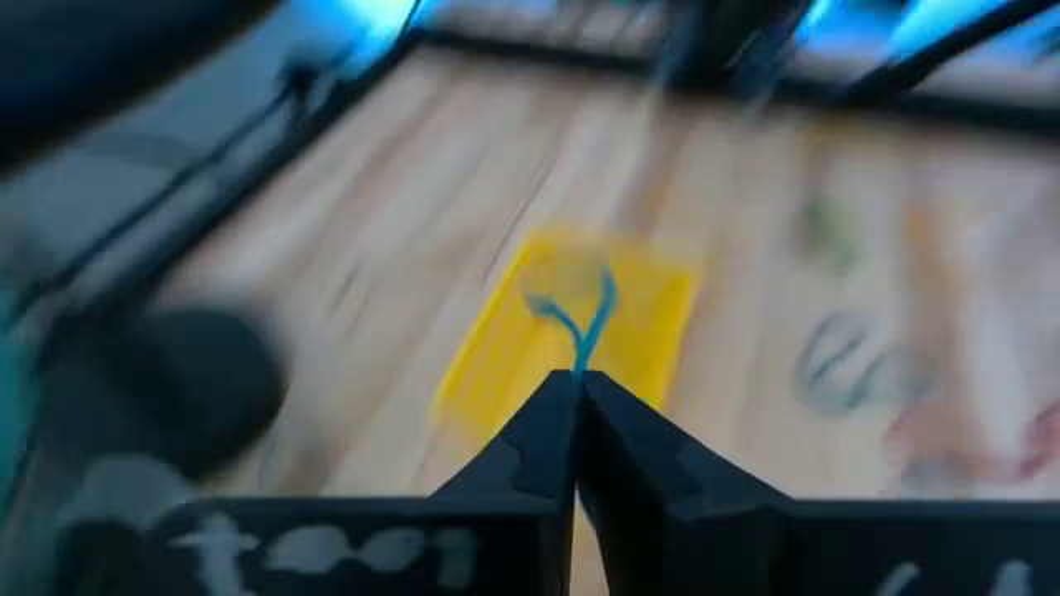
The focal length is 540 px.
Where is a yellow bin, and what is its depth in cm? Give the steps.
Pixel: (517, 346)
Edge pixels: (479, 317), (671, 375)
Size in the image = √((671 − 479)² + (375 − 317)²) = 201 px
Real size ≈ 13.8 cm
Distance from the camera = focal length × real size / size in the image = 540 × 13.8 / 201 = 37.1 cm
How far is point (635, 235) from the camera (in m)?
0.44
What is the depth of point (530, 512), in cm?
3.6
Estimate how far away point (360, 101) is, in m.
0.59
